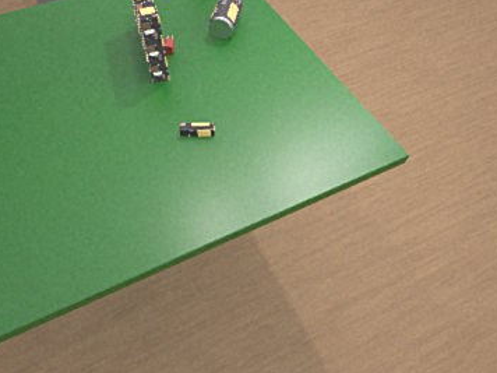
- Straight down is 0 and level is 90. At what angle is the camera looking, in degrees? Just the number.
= 31
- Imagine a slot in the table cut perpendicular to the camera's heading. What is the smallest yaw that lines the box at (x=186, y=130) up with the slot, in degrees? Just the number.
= 2
